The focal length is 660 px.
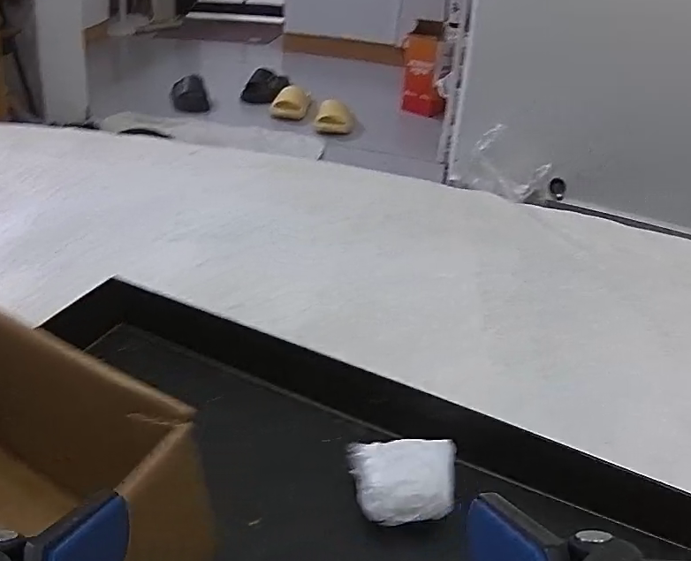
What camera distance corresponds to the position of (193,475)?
0.692 ft

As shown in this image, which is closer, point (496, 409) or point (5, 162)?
point (496, 409)

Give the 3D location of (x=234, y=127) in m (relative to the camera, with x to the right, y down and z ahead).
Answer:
(-0.312, -0.442, 1.839)

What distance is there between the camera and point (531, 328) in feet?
1.469

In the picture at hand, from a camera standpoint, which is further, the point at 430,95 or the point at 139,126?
the point at 430,95

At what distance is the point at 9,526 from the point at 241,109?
188.8 centimetres

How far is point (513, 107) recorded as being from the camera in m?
1.431

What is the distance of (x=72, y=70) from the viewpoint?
1.764 meters

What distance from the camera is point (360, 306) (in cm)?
45.2

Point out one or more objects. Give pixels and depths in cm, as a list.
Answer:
- black tray [584,466]: 29.2 cm

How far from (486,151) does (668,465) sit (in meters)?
1.160

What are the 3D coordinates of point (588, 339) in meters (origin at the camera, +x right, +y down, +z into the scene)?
(0.172, 0.039, 0.441)

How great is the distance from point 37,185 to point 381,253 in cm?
33.4

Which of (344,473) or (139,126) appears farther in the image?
(139,126)

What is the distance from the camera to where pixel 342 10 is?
8.301 feet

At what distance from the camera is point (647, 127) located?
4.509 ft

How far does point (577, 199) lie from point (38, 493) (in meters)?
1.447

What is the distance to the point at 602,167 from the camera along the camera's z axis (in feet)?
4.756
